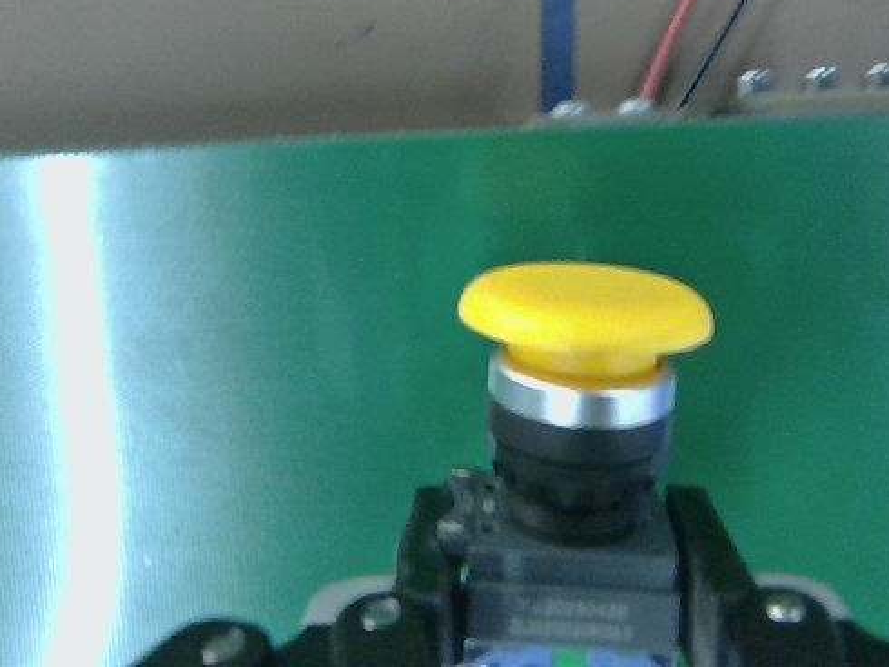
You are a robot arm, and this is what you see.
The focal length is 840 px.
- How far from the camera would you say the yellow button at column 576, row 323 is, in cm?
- 13.3cm
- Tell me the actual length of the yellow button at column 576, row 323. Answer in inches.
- 1.7in
